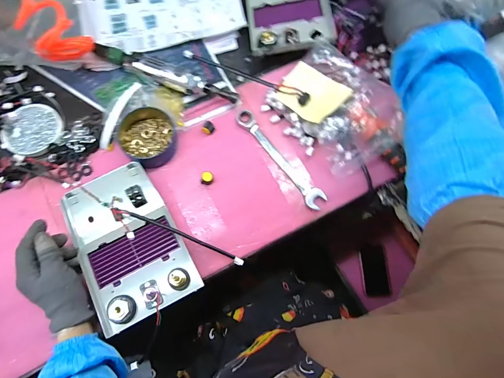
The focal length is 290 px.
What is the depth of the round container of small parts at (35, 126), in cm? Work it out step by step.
Opposite edges: (0, 131), (64, 130)
Physical span across the view: about 11.2 cm
Apparent span = sqrt((64 - 0)^2 + (131 - 130)^2) = 64 px
Distance = focal length * physical span / apparent span = 290 * 11.2 / 64 = 50.8 cm
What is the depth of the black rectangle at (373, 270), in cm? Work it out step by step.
Opposite edges: (371, 244), (379, 297)
Physical span across the view: about 15.1 cm
Apparent span = sqrt((379 - 371)^2 + (297 - 244)^2) = 54 px
Distance = focal length * physical span / apparent span = 290 * 15.1 / 54 = 81.1 cm
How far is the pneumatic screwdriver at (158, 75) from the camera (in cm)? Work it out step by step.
Opposite edges: (94, 46), (236, 101)
Physical span across the view: about 27.6 cm
Apparent span = sqrt((236 - 94)^2 + (101 - 46)^2) = 152 px
Distance = focal length * physical span / apparent span = 290 * 27.6 / 152 = 52.7 cm
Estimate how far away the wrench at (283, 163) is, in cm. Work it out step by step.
Opposite edges: (236, 115), (320, 209)
Physical span across the view: about 21.5 cm
Apparent span = sqrt((320 - 236)^2 + (209 - 115)^2) = 126 px
Distance = focal length * physical span / apparent span = 290 * 21.5 / 126 = 49.5 cm
